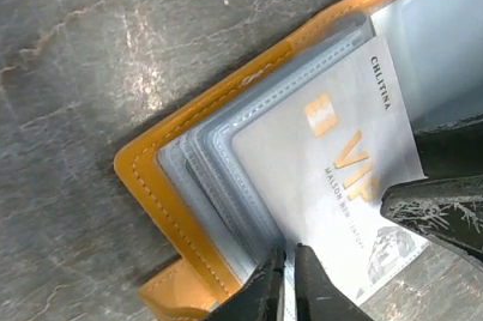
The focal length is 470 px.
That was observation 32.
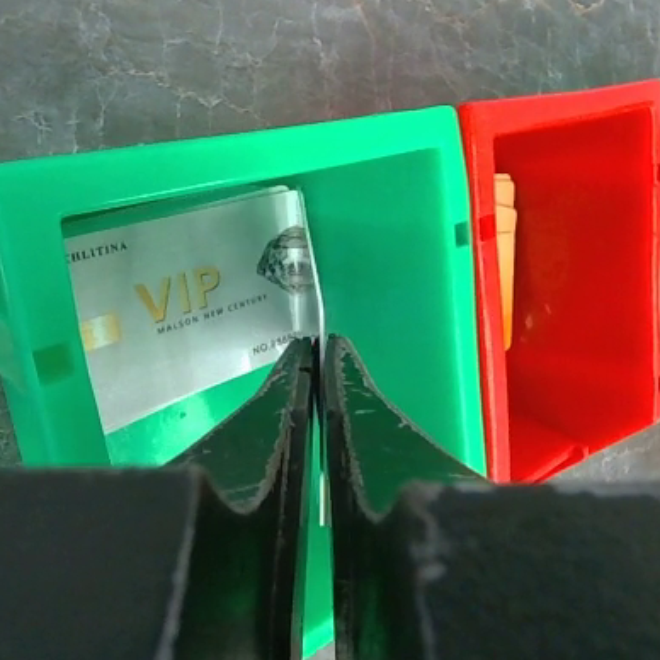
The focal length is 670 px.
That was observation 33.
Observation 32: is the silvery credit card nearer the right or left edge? right
